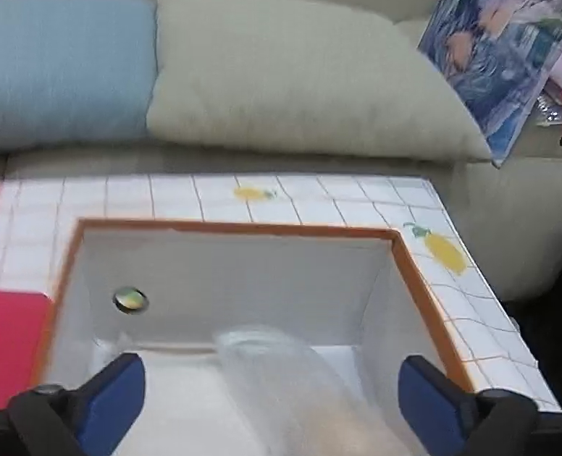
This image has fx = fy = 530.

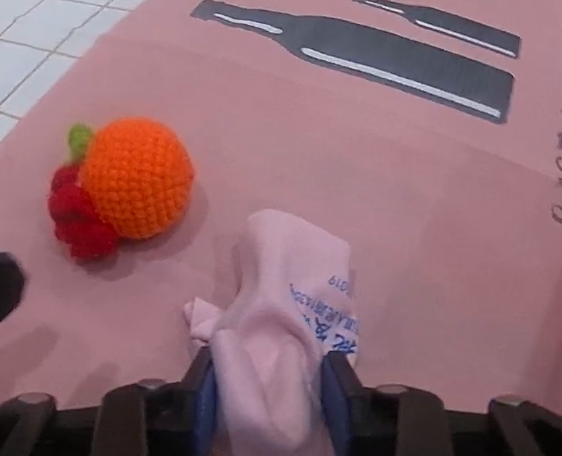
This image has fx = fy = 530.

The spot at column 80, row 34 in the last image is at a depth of 11 in.
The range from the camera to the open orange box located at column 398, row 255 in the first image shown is 14 in.
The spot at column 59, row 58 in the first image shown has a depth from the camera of 24 in.
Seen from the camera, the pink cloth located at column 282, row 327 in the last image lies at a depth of 5 in.
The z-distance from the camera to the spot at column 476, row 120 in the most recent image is 9 in.
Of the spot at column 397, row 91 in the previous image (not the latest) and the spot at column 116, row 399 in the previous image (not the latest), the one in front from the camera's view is the spot at column 116, row 399 in the previous image (not the latest).
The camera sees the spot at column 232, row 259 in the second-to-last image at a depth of 14 in.
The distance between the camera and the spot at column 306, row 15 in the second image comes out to 11 in.
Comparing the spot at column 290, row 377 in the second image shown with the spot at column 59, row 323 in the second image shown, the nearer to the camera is the spot at column 290, row 377 in the second image shown.
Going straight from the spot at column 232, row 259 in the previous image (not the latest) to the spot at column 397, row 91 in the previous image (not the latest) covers 16 in.
